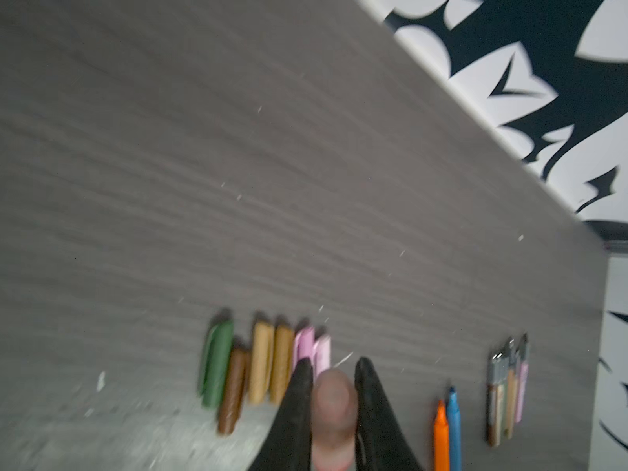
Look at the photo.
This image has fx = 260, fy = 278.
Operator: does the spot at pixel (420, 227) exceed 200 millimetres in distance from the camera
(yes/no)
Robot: Yes.
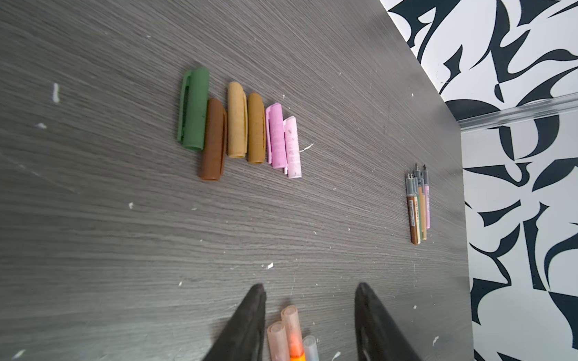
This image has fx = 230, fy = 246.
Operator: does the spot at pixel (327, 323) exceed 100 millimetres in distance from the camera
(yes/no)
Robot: Yes.
